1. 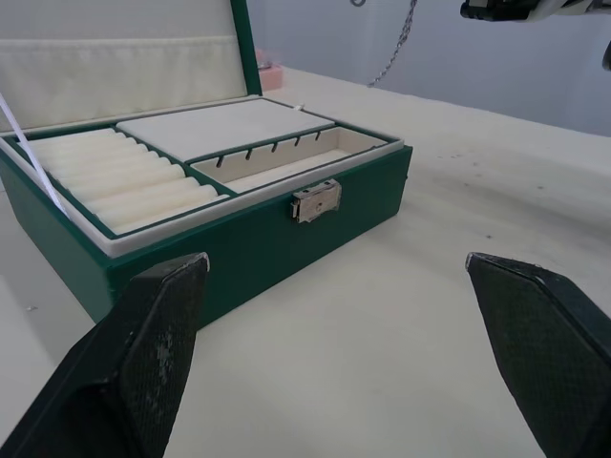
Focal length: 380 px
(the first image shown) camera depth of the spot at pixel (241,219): 17.9 cm
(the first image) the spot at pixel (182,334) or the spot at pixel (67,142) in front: the spot at pixel (182,334)
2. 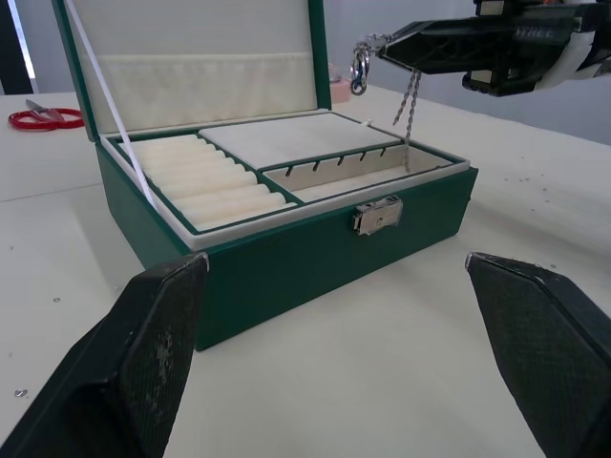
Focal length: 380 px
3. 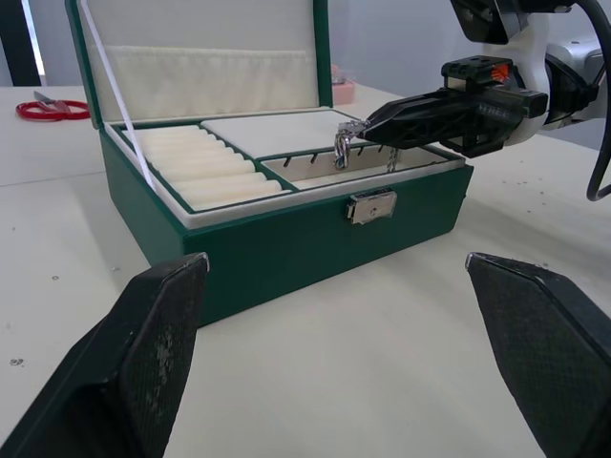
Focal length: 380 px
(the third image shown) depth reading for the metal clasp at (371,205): 22.2 cm
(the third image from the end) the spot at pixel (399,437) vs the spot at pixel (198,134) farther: the spot at pixel (198,134)
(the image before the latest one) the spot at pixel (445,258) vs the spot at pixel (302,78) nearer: the spot at pixel (445,258)
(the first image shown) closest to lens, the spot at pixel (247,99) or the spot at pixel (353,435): the spot at pixel (353,435)
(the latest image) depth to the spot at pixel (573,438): 6.3 cm
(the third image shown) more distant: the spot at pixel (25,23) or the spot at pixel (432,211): the spot at pixel (25,23)
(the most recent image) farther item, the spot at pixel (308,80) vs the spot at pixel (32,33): the spot at pixel (32,33)
